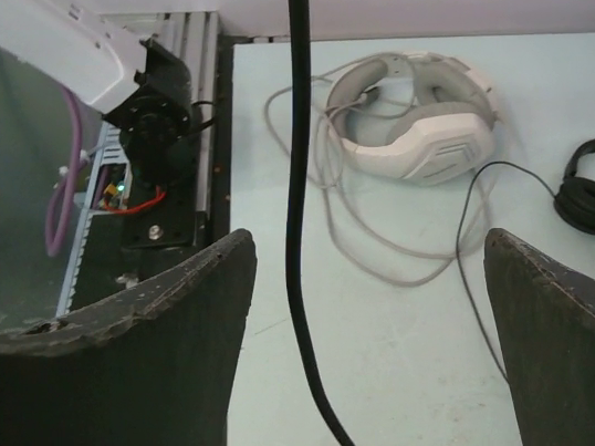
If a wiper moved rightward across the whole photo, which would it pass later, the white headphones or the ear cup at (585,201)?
The ear cup.

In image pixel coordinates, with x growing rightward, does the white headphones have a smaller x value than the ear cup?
Yes.

